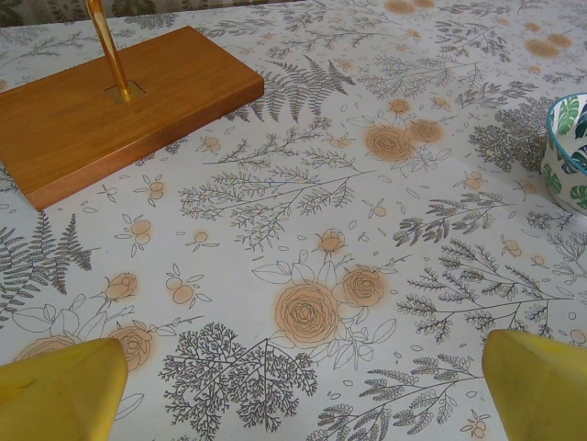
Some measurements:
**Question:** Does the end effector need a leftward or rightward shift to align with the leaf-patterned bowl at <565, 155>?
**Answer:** right

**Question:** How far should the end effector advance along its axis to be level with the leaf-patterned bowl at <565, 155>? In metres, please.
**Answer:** 0.167 metres

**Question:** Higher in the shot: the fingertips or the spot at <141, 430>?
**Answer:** the fingertips

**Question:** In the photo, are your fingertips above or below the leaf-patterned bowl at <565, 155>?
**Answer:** below

